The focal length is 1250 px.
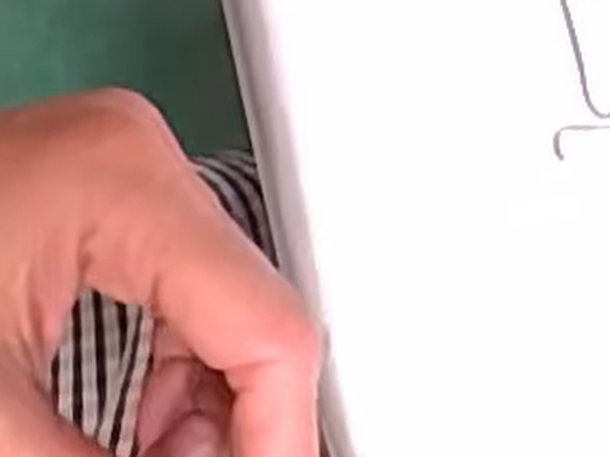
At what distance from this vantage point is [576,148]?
344 millimetres

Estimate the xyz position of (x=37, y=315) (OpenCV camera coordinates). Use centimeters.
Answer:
(-4.3, 1.4, 20.5)

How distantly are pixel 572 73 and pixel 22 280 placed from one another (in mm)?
198

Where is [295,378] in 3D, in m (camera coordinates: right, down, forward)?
(-0.001, 0.024, 0.206)

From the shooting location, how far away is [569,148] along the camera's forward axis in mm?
344

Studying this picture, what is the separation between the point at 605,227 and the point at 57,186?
0.185 m

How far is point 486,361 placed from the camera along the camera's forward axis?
335 mm

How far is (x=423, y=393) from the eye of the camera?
0.335 metres

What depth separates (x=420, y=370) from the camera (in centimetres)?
33.7

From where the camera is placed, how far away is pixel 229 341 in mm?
204

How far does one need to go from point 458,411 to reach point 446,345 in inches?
0.70

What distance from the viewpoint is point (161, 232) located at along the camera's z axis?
0.661 ft

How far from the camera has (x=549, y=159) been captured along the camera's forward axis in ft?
1.130

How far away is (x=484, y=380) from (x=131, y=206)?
0.159 metres

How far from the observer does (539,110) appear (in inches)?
13.70

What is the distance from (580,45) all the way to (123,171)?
191 mm

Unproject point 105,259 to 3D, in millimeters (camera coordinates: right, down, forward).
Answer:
(-32, 5, 203)
